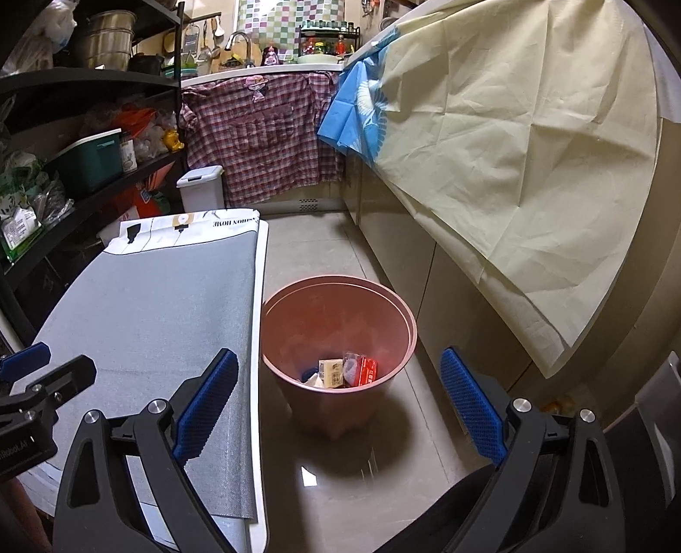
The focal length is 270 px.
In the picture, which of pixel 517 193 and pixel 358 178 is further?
pixel 358 178

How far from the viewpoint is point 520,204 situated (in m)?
0.212

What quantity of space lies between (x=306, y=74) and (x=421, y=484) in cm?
154.6

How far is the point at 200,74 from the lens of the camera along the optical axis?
3.975 feet

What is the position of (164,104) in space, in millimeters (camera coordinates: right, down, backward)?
(-871, -860, -899)

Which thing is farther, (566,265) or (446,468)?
(446,468)

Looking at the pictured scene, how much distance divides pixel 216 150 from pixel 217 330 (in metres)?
1.151

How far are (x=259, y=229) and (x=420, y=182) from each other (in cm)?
36.5

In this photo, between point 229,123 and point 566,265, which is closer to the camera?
point 566,265

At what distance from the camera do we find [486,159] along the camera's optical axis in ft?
0.839

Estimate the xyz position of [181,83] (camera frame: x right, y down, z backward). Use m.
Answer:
(-0.778, -0.951, -0.872)

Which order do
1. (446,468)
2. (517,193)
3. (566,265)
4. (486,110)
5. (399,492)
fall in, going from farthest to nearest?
(446,468) > (399,492) > (486,110) > (517,193) > (566,265)

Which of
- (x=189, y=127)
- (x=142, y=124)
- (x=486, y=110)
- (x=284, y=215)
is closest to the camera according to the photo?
(x=486, y=110)

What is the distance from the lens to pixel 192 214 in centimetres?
60.2

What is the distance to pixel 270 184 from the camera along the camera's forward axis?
1.277m

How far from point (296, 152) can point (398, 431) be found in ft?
4.082

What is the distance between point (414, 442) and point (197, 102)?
1.549 meters

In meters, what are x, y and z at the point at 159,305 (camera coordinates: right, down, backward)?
(-0.297, 0.047, -0.362)

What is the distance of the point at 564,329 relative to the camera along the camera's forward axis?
0.150 m

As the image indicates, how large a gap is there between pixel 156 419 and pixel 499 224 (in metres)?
0.304

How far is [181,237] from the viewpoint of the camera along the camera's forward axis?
55.4 centimetres

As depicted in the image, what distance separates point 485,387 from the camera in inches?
3.01

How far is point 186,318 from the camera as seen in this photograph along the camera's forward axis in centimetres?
34.1
